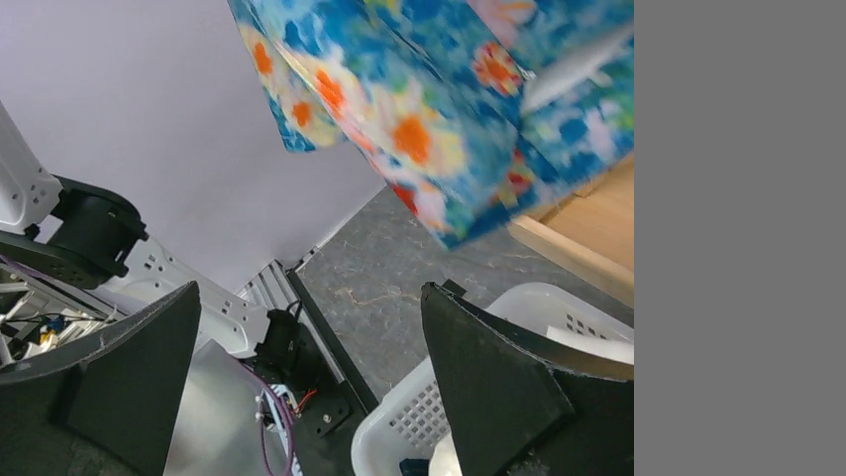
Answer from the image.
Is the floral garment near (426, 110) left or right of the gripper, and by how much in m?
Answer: 0.044 to the right
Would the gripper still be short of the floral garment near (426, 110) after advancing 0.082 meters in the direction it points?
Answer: No
